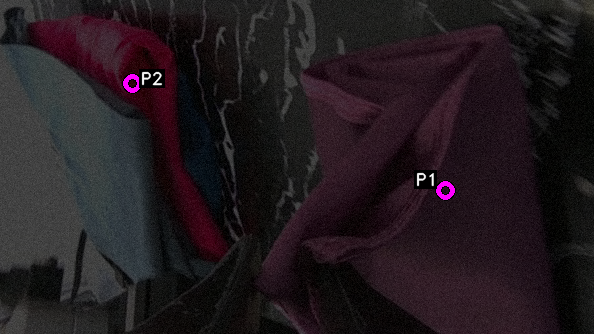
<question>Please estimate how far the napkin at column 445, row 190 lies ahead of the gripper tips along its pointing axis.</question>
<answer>1.1 cm</answer>
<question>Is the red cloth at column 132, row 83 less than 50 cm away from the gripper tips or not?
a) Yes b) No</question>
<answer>a)</answer>
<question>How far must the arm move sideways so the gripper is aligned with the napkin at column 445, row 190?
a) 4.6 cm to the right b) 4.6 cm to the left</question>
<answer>a)</answer>
